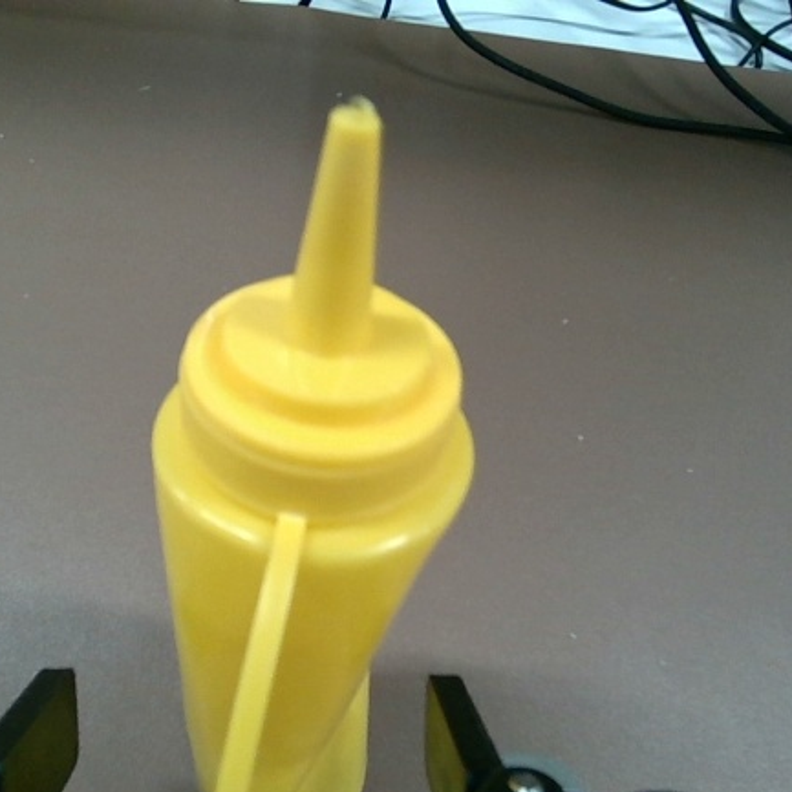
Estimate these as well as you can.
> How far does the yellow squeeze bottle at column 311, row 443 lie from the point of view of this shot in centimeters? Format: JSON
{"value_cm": 9.5}
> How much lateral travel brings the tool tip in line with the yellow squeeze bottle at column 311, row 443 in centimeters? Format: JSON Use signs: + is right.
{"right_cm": 1.1}
